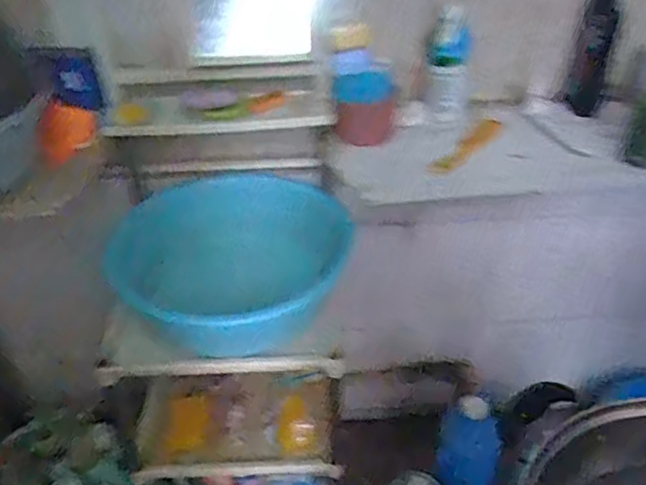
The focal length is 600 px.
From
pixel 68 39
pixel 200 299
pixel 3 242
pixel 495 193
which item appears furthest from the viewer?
pixel 200 299

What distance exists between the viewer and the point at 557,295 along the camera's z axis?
1.258 metres

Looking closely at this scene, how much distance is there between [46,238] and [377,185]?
61.8 centimetres

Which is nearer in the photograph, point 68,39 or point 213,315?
point 68,39

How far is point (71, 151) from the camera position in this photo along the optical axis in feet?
3.339

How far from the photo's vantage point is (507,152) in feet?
2.949

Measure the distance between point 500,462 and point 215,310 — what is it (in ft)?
2.103

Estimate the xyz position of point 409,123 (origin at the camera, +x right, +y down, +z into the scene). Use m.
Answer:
(0.138, -0.190, 0.955)

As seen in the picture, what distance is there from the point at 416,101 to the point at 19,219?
732mm

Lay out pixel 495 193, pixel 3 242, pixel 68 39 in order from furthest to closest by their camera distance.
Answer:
pixel 3 242, pixel 495 193, pixel 68 39

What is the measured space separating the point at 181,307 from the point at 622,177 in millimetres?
847

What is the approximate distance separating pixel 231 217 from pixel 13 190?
381 millimetres

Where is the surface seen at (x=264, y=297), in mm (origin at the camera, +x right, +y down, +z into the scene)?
(-125, 117, 1279)

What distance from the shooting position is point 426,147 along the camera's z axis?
98.3 cm

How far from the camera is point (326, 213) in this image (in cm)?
112.2

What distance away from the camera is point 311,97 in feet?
3.162

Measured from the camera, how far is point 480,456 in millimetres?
1168

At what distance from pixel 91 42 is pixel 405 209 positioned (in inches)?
23.17

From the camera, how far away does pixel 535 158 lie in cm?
89.3

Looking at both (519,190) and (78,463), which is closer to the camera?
(519,190)

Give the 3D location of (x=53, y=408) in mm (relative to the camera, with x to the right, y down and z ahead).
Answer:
(-532, 329, 1186)

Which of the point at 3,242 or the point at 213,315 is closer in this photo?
the point at 3,242

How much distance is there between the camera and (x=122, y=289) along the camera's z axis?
3.907ft
